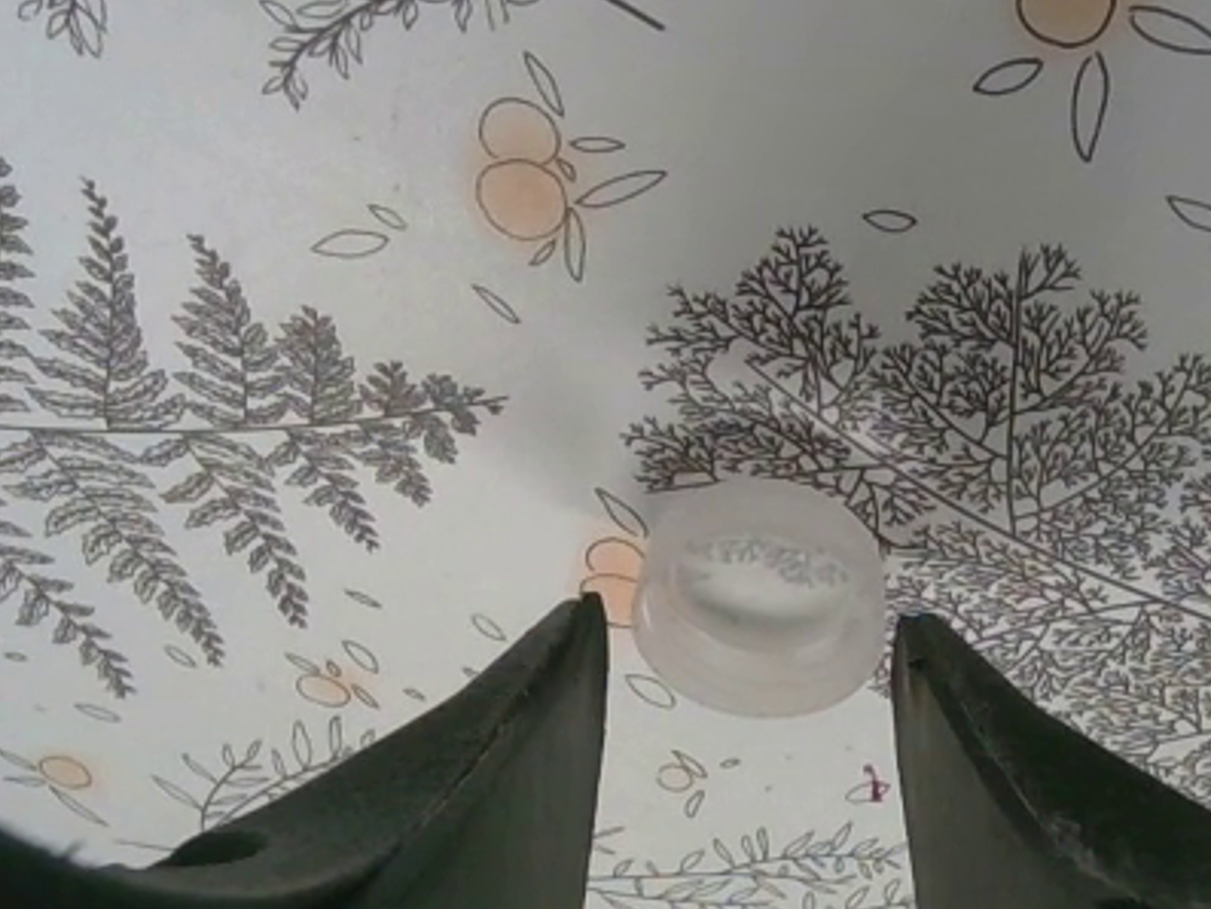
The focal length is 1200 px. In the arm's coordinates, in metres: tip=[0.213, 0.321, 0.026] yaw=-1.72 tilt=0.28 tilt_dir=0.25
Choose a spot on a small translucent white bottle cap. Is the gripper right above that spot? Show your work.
Small translucent white bottle cap: at (761, 605)
Where the gripper would land: (758, 575)
Gap right in the picture ≈ 0.001 m
Gap up in the picture ≈ -0.005 m
Picture right, in the arm's axes = (cos(yaw), sin(yaw)) = (cos(-1.72), sin(-1.72)) = (-0.149, -0.989)
Picture up, in the arm's axes = (-sin(yaw), cos(yaw)) = (0.989, -0.149)
Move = gap right × picture right + gap up × picture up = 0.001 × (-0.149, -0.989) + (-0.005) × (0.989, -0.149) = (-0.005, 0.000) m
Goal = tip + move = (0.213, 0.321) + (-0.005, 0.000) = (0.208, 0.321) m
Distance to move = √((-0.005)² + 0.000²) = 0.005 m
Lined up (within 0.02 m)? 0.005 < 0.02, so yes
